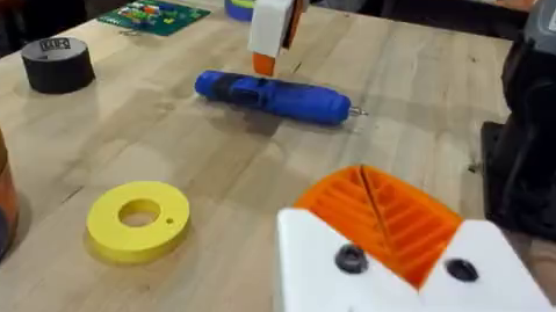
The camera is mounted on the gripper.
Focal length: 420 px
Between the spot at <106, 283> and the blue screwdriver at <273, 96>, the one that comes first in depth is the spot at <106, 283>.
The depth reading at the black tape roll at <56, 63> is 54.0 centimeters.
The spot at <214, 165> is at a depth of 46.1 centimeters.
